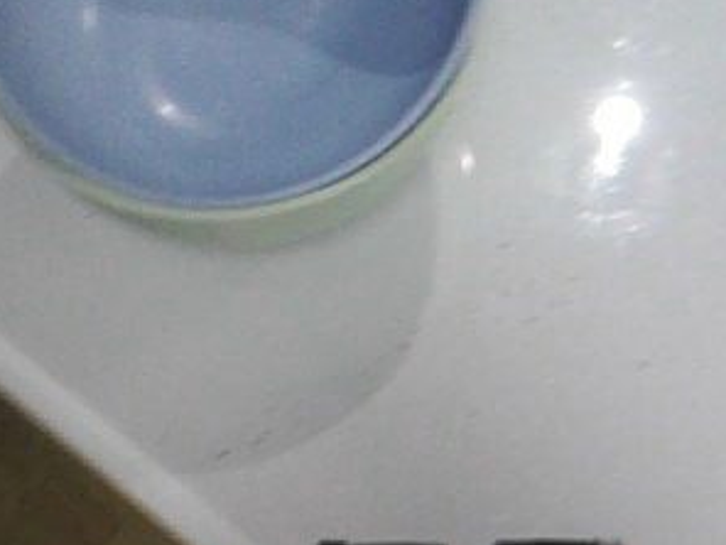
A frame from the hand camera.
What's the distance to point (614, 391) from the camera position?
0.337m
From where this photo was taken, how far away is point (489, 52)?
0.387m
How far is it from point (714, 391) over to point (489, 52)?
0.130m
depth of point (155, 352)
0.350m
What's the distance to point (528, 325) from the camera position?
0.347m
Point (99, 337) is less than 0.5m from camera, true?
yes
